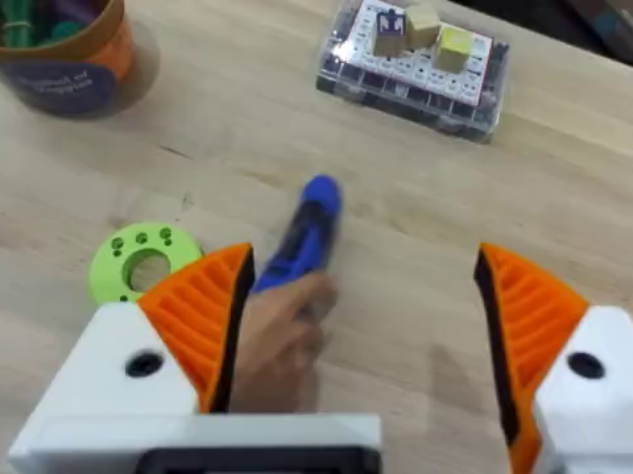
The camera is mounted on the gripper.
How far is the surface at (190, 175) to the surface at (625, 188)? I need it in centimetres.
Looks like 47 centimetres.
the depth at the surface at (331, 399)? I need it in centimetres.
Maybe 48 centimetres.
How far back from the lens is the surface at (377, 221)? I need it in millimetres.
481 millimetres from the camera.
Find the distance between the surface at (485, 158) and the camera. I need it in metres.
The surface at (485, 158) sits about 0.50 metres away.
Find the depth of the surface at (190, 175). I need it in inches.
Depth: 18 inches.
